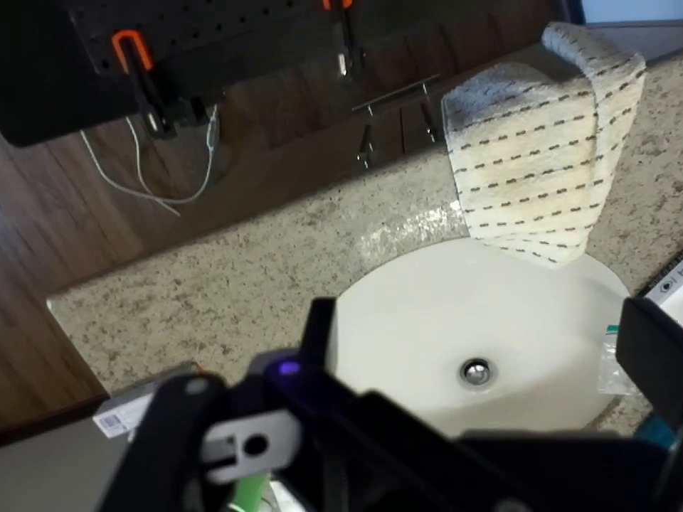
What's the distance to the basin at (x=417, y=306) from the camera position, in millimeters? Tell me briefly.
The camera is separated from the basin at (x=417, y=306) by 686 mm.
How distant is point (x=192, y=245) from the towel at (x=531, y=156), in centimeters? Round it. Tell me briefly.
The distance from the towel at (x=531, y=156) to point (x=192, y=245) is 37 cm.
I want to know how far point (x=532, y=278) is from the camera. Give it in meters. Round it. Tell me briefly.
In this image, the depth of point (x=532, y=278) is roughly 0.66 m.
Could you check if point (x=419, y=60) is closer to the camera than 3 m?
yes
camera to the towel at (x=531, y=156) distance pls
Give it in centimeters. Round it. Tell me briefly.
Relative to the camera, the towel at (x=531, y=156) sits at a depth of 50 cm.
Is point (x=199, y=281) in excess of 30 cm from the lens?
yes
